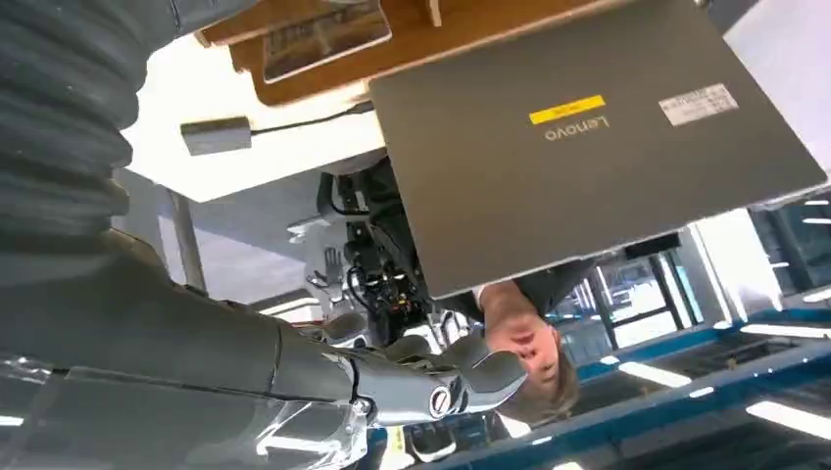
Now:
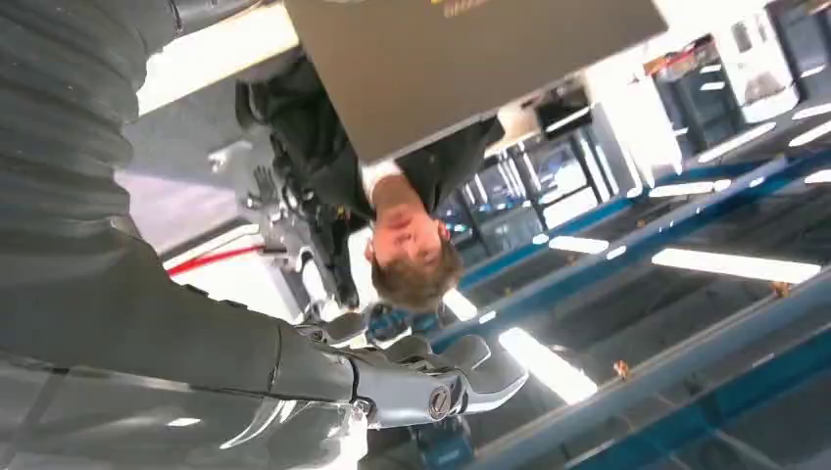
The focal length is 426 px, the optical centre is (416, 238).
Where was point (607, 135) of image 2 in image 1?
[692, 258]
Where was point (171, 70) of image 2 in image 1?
[256, 160]
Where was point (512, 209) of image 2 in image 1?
[579, 319]
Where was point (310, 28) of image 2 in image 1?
[397, 137]
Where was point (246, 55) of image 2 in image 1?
[332, 151]
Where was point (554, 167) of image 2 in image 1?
[628, 283]
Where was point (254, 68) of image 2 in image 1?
[338, 163]
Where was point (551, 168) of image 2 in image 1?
[625, 283]
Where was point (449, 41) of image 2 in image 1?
[548, 165]
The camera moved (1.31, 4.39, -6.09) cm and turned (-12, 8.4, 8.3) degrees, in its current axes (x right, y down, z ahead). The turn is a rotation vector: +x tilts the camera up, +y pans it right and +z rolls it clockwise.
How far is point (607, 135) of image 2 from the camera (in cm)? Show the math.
Same point in image 1: (692, 258)
Lens distortion: small
With the camera's turn undone = (692, 258) rotated by (12, -8.4, -8.3) degrees = (609, 137)
Disparity in x = 609 − 607 = 2 px, too small to triangulate
Depth by eye ≈ 569.1 cm
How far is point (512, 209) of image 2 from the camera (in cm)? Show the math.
Same point in image 1: (579, 319)
Lens distortion: small
With the camera's turn undone = (579, 319) rotated by (12, -8.4, -8.3) degrees = (512, 209)
Disparity in x = 512 − 512 = 0 px, too small to triangulate
Depth by eye ≈ 577.7 cm
